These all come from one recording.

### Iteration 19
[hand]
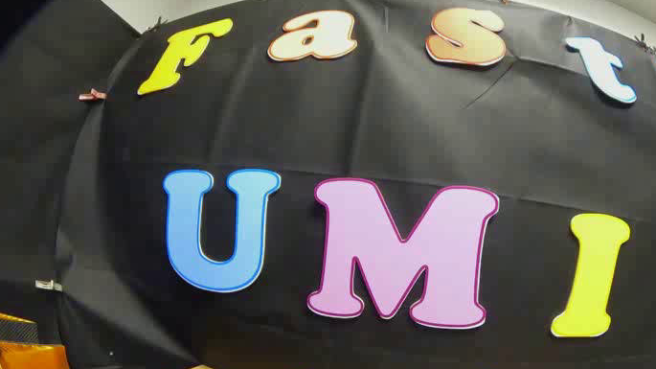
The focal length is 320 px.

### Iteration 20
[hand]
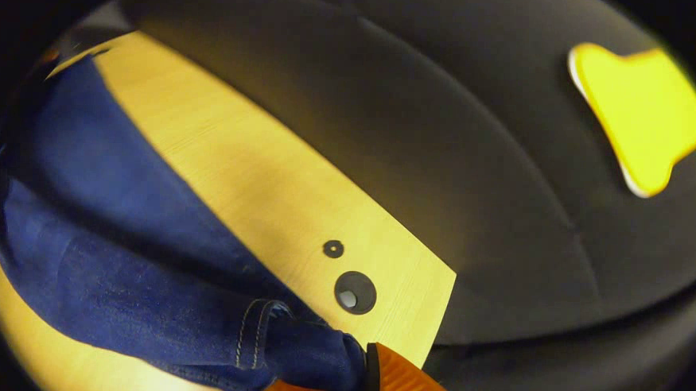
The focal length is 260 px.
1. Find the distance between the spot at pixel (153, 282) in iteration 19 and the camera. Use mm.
Approx. 628 millimeters.
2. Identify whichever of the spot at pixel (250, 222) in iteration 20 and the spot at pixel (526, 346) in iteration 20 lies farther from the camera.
The spot at pixel (526, 346) in iteration 20.
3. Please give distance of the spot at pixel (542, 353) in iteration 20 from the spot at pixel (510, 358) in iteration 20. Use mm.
Approx. 71 millimeters.
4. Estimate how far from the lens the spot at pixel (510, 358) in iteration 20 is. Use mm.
Approx. 320 millimeters.
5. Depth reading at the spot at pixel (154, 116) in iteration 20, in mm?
Approx. 269 millimeters.
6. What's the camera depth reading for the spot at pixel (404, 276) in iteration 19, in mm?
Approx. 513 millimeters.
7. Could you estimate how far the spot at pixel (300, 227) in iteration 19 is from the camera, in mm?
Approx. 598 millimeters.
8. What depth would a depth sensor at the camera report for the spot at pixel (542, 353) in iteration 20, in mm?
Approx. 275 millimeters.
